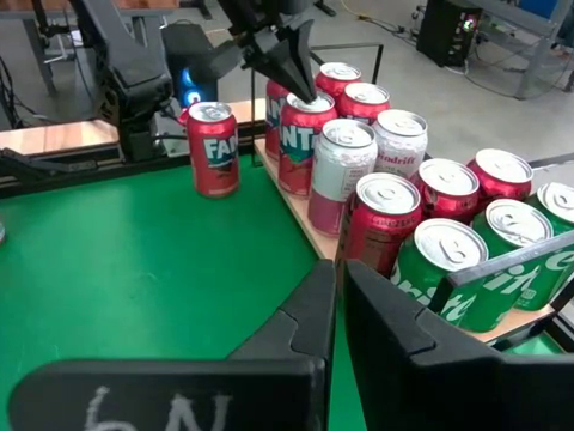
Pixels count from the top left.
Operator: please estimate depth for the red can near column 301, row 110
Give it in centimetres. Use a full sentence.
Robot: The estimated depth of the red can near column 301, row 110 from the camera is 42.6 centimetres.
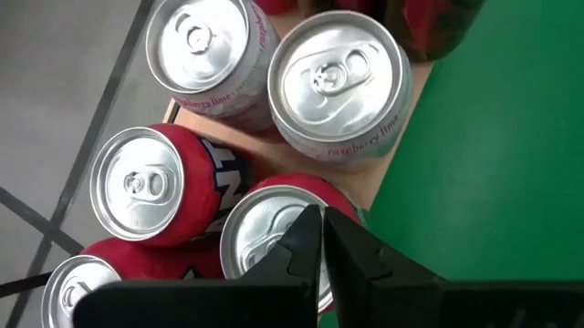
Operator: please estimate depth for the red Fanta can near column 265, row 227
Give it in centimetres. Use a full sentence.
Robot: The estimated depth of the red Fanta can near column 265, row 227 from the camera is 12.1 centimetres.
